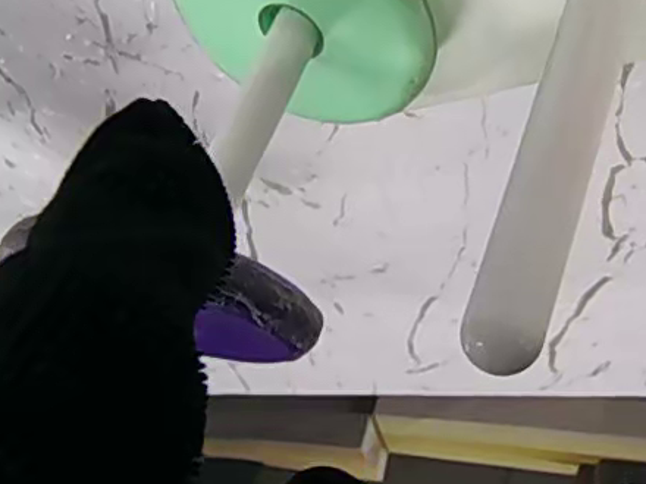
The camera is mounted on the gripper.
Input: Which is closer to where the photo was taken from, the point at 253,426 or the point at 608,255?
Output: the point at 608,255
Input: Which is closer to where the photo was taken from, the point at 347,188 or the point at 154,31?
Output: the point at 154,31
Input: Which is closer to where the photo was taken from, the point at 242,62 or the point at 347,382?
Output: the point at 242,62
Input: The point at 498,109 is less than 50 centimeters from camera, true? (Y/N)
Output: Y
